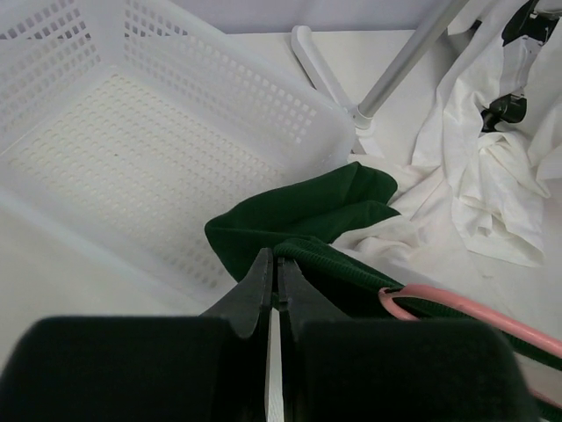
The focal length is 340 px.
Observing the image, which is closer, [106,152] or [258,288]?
[258,288]

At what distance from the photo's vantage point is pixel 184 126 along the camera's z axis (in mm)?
425

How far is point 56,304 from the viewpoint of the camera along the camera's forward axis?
12.46 inches

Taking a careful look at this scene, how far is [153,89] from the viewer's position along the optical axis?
0.43 meters

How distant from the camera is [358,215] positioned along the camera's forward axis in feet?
1.12

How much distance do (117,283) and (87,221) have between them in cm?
7.2

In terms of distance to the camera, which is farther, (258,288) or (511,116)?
(511,116)

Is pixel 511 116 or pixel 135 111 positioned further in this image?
pixel 511 116

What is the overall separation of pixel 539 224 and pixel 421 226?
9.26 inches

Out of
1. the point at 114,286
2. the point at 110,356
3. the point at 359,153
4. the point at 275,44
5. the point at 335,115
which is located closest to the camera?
the point at 110,356

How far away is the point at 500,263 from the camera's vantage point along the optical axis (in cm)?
47.8

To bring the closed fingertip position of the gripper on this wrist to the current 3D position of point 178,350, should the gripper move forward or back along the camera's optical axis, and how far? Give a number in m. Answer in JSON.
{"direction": "back", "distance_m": 0.111}

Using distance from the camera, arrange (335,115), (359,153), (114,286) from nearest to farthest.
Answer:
(114,286)
(335,115)
(359,153)

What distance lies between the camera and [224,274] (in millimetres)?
365

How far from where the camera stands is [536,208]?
531 millimetres

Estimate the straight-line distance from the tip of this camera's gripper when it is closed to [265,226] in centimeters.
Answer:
10.6

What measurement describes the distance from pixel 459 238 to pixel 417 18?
1.466 ft

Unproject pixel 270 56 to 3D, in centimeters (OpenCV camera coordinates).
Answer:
(-1.8, -24.2, 52.3)

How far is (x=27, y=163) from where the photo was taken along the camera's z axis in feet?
1.17

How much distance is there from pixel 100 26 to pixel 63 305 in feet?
1.03

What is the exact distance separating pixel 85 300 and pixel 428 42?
43.5cm

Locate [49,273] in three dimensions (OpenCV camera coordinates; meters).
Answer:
(-0.223, 0.057, 0.325)

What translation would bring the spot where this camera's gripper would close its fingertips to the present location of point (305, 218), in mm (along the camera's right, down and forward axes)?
(21, -16, 139)

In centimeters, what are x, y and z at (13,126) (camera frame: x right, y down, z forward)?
(-28.3, -9.3, 35.6)

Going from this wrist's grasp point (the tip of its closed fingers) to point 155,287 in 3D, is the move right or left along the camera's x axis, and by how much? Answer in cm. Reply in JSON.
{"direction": "left", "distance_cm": 9.1}

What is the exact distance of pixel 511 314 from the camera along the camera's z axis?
0.45 metres

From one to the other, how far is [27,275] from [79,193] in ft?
0.30
